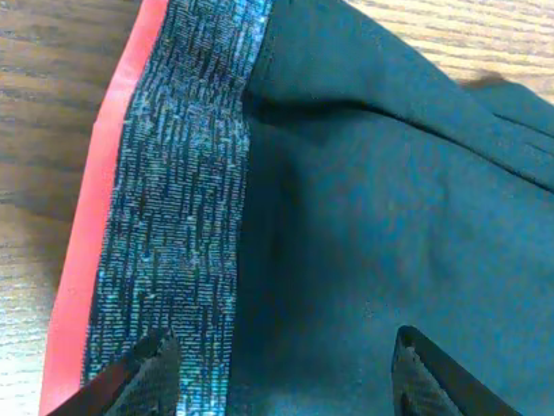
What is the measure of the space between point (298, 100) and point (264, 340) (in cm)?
10.4

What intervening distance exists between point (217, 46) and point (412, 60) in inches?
3.88

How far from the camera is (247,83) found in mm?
185

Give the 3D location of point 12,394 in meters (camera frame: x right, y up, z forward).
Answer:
(-0.092, -0.065, 0.154)

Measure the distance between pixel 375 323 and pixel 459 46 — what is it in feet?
0.511

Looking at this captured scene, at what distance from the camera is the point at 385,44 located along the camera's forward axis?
0.686ft

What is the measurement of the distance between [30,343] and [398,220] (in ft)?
0.523

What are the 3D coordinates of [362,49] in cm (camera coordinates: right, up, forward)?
(4.0, 7.4, 20.4)

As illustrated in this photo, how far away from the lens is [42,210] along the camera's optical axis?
0.161 m

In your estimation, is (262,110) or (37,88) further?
(262,110)

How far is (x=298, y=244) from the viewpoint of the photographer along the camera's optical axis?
0.625 ft

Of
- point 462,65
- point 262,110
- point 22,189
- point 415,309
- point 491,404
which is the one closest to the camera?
point 491,404

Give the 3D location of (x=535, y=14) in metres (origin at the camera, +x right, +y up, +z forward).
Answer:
(0.157, 0.118, 0.261)

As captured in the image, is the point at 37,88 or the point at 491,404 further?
the point at 37,88

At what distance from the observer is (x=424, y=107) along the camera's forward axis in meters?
0.217

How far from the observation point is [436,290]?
0.217 meters

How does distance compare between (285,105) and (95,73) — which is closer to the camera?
(95,73)

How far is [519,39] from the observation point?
0.835ft

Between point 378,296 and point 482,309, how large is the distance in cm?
6.4

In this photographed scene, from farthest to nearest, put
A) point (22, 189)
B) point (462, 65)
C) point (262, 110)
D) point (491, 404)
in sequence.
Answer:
point (462, 65) → point (262, 110) → point (22, 189) → point (491, 404)

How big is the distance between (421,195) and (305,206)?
62 millimetres

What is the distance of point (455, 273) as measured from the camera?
0.724 feet

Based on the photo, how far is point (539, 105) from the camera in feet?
0.814
